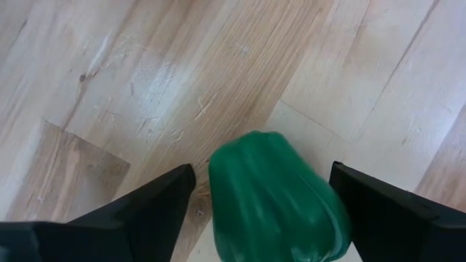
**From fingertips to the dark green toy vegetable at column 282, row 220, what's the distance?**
Distance is 1.4 in.

